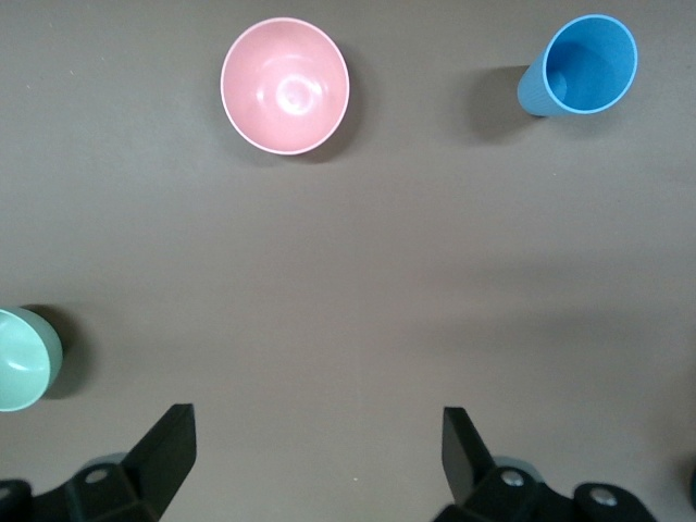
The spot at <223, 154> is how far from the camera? 50.5cm
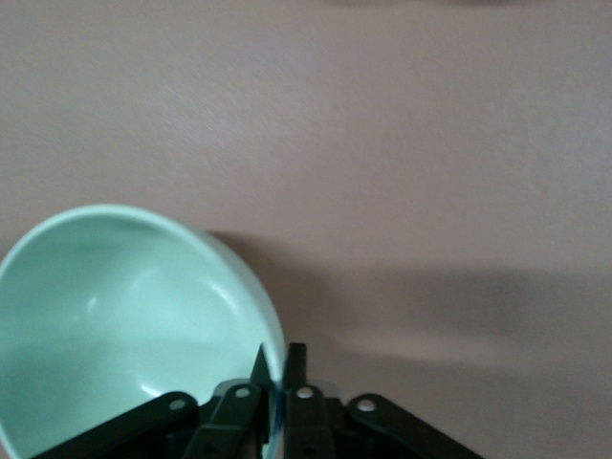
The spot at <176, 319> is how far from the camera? 18.8cm
